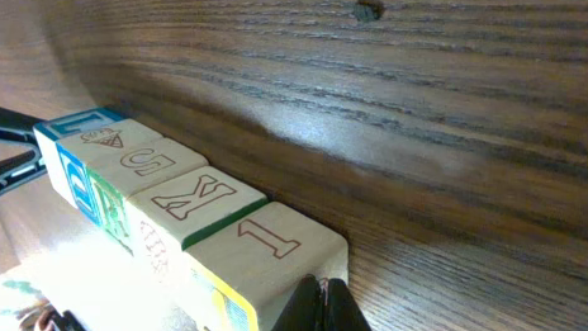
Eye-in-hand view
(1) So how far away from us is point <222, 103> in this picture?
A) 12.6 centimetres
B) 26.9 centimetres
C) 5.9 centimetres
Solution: A
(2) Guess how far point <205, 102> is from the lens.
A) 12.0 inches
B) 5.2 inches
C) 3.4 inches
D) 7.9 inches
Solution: B
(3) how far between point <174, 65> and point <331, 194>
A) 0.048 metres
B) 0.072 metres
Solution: B
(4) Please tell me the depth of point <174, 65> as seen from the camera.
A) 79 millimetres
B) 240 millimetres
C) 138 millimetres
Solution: C
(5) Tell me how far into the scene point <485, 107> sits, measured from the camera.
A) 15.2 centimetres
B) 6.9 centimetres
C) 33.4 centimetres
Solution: B
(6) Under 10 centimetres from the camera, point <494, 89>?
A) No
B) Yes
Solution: B
